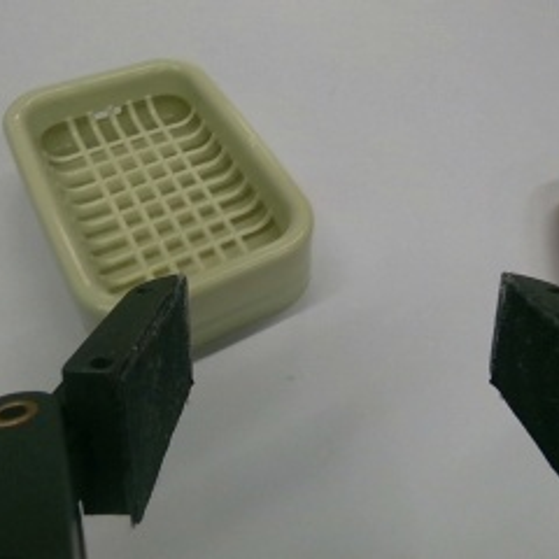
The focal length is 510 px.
would the soap dish located at (157,192) be more than 30 mm across
Write 1 for yes and 0 for no.

1

